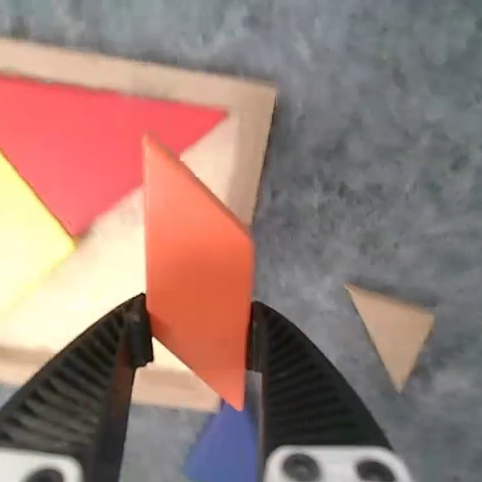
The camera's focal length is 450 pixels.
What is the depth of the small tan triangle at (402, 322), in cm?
16.2
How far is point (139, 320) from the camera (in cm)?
11.3
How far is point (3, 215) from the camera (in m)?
0.17
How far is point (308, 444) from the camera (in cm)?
7.8
